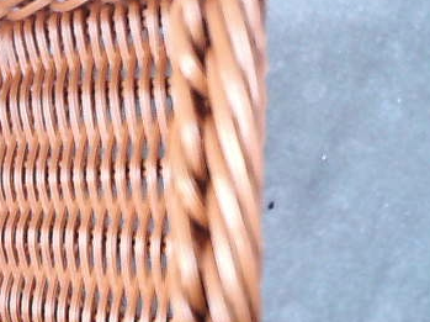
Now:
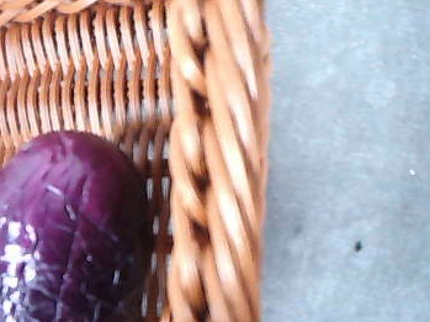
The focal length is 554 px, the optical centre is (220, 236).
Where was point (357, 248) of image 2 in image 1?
[270, 207]
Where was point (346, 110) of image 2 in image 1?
[286, 98]
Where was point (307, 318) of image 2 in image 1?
hidden
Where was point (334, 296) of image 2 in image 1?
hidden
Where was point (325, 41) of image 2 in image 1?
[281, 40]
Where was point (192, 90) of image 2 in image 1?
moved
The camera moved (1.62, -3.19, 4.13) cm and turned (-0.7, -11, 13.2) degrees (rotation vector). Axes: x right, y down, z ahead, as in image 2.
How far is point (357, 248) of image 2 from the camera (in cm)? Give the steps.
Same point in image 1: (270, 207)
Lens distortion: small
With the camera's turn undone = (270, 207) rotated by (0.7, 11, -13.2) degrees = (370, 176)
Disparity in y = 176 - 248 = -72 px
Pixels from centre = 176 - 236 = -60 px
Depth = (focal length * move down - pixels from centre * move ahead) / disparity = (554 * (-3.19) - (-60) * 4.13) / (-72) = (-1767.26 - (-247.8)) / (-72) = -1519.46 / (-72) = 21.1 cm
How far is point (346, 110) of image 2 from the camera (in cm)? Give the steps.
Same point in image 1: (286, 98)
Lens distortion: small
With the camera's turn undone = (286, 98) rotated by (0.7, 11, -13.2) degrees = (361, 61)
Disparity in y = 61 - 110 = -49 px
Pixels from centre = 61 - 236 = -175 px
Depth = (focal length * move down - pixels from centre * move ahead) / disparity = (554 * (-3.19) - (-175) * 4.13) / (-49) = (-1767.26 - (-722.75)) / (-49) = -1044.51 / (-49) = 21.3 cm
